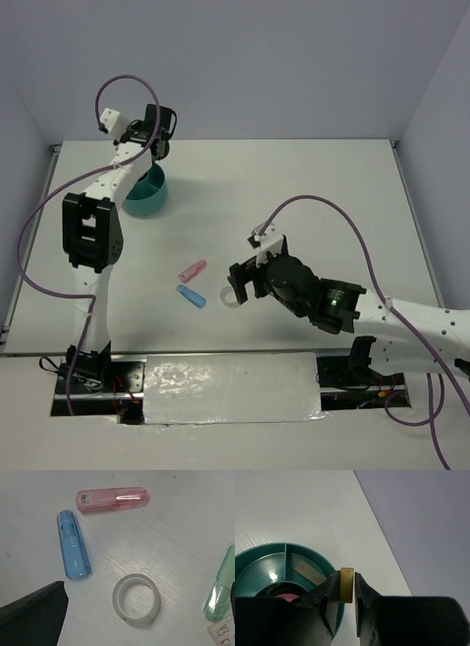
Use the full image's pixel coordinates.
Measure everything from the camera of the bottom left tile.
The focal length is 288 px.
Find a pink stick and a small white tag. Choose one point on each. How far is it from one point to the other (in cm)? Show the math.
Pink stick: at (112, 499), depth: about 33.8 cm
Small white tag: at (226, 637), depth: about 28.1 cm
Offset in the image plane: about 18.9 cm
Depth offset = 33.8 - 28.1 = 5.7 cm
Straight-line distance = sqrt(offset in the image plane^2 + depth offset^2) = sqrt(18.9^2 + 5.7^2) = 19.7 cm
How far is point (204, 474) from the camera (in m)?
0.351
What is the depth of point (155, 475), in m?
0.355
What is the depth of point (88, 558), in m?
0.331
